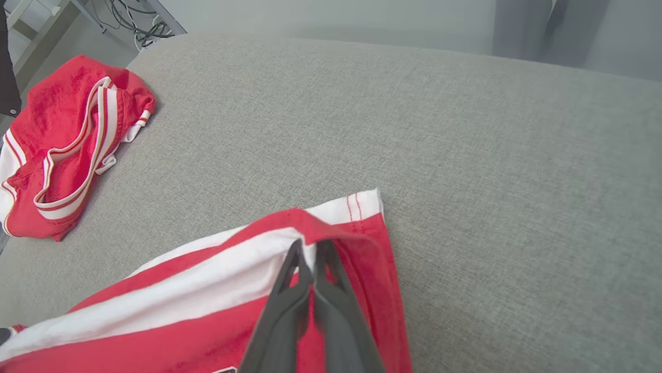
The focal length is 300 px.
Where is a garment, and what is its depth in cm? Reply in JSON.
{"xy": [61, 123], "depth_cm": 32.0}
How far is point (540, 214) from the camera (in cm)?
12.2
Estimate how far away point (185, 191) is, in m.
0.221
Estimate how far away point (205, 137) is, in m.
0.238
